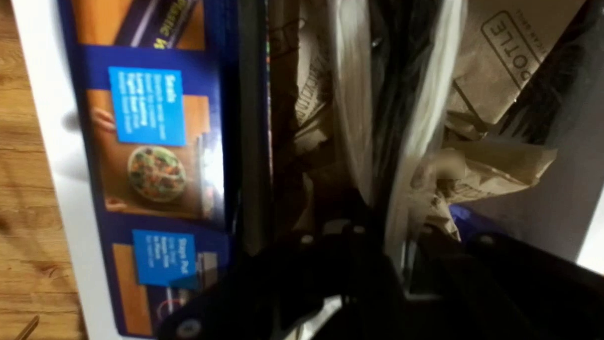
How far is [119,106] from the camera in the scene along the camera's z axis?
0.437ft

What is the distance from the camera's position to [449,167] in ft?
0.551

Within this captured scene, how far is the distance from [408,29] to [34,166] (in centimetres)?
115.9

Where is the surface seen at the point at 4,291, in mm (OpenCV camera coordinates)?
(-930, 379, 1144)

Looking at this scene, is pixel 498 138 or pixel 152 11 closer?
pixel 152 11

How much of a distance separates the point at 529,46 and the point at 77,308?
139.1 cm

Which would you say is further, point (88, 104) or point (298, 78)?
point (298, 78)

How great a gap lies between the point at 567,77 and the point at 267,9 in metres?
0.138

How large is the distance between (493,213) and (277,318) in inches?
5.91

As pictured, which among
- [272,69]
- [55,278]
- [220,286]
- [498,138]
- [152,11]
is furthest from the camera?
[55,278]

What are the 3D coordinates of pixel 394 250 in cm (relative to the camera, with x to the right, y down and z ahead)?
(3.4, 3.0, 13.3)

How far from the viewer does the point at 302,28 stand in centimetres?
14.8

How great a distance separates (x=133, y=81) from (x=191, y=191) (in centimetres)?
4.5

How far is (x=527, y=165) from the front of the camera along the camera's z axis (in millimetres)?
164

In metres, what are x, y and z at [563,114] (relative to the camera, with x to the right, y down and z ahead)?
(0.124, -0.026, 0.173)

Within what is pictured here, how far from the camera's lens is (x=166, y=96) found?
130 mm

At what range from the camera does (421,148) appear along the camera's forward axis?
12.8 cm

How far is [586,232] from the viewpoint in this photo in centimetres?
16.0

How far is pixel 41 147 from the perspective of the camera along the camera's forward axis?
0.982 m

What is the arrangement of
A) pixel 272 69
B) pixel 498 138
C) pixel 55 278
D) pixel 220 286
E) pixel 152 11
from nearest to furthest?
1. pixel 220 286
2. pixel 152 11
3. pixel 272 69
4. pixel 498 138
5. pixel 55 278

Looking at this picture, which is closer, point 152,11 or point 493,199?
point 152,11

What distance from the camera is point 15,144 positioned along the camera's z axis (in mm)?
979

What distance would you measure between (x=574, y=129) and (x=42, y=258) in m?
1.336
